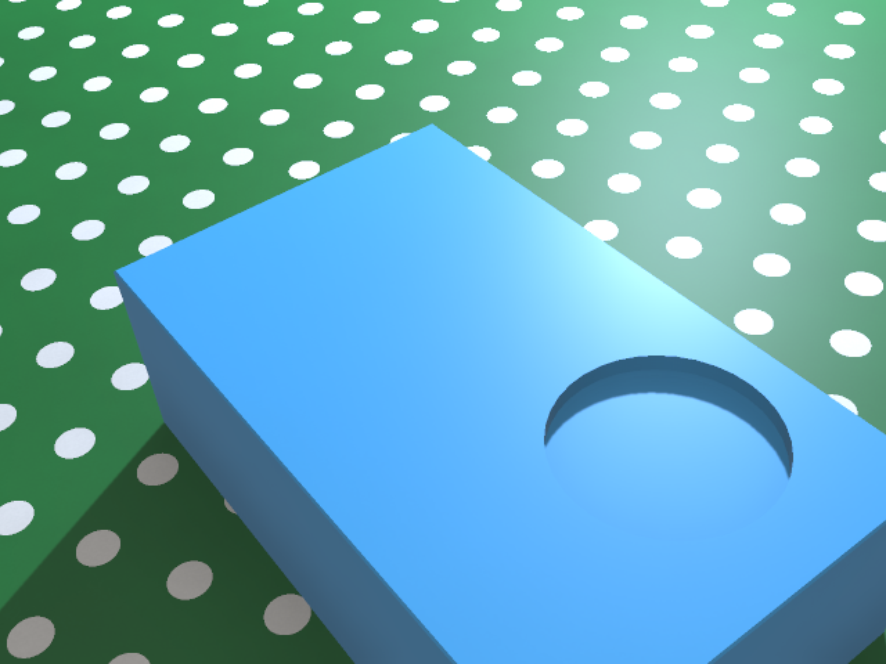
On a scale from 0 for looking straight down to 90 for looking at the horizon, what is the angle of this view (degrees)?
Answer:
47
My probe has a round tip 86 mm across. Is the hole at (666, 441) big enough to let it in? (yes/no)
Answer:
No
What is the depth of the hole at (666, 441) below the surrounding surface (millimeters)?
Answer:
5
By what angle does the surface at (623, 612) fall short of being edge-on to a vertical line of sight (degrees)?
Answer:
90
